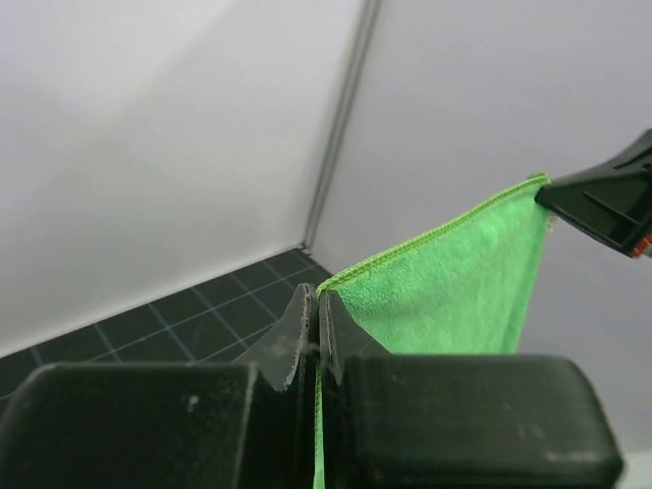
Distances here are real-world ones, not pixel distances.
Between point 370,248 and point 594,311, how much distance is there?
1.712 feet

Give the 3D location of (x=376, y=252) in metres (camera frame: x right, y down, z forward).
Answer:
(0.131, 0.014, 1.068)

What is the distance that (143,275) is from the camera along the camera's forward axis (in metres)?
0.827

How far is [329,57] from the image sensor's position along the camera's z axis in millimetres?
890

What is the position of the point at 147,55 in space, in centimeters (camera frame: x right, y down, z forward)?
(-27.5, -29.3, 60.7)

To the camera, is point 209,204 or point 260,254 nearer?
point 209,204

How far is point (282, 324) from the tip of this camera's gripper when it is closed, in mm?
45

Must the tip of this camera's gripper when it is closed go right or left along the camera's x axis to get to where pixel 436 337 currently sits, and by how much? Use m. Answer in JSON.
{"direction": "right", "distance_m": 0.062}

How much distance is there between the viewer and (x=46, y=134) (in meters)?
0.563

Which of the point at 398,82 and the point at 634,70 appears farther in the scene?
the point at 398,82

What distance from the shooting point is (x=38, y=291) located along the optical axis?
2.215 feet

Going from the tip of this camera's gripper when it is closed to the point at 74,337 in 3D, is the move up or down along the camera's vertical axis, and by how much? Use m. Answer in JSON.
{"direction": "down", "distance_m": 0.151}

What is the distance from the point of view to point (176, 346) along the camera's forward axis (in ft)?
2.547

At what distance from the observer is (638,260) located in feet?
2.309

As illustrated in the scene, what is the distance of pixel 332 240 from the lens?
3.799ft

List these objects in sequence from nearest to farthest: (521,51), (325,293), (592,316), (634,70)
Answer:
(325,293) < (634,70) < (521,51) < (592,316)

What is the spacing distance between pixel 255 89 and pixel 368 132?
311 mm

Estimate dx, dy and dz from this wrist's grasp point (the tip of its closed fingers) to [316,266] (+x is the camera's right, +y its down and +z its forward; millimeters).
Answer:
(-26, 36, 951)

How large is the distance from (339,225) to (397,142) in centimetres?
29.6

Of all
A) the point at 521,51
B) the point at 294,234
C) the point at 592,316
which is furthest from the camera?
the point at 294,234

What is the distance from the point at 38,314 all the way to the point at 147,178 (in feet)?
0.999

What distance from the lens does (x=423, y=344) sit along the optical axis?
205 millimetres

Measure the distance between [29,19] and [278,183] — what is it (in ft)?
1.888

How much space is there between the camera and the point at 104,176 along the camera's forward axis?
0.657 m

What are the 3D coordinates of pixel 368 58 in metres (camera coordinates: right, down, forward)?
(0.095, -0.434, 0.919)

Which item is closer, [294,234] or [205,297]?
[205,297]

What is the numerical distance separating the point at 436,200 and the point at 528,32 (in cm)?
36.3
